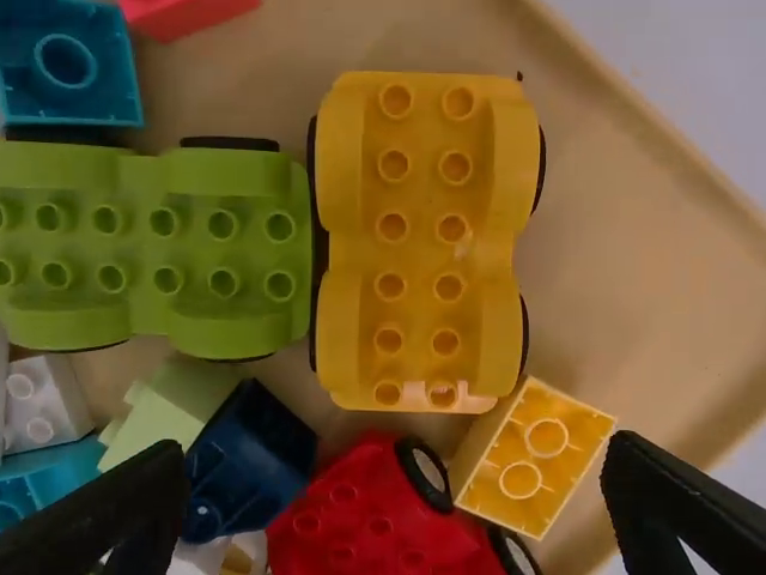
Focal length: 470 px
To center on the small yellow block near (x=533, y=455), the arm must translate right.
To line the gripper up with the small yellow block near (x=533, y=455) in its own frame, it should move 0.043 meters right and 0.036 meters down.
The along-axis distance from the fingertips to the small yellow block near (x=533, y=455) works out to 0.037 meters.
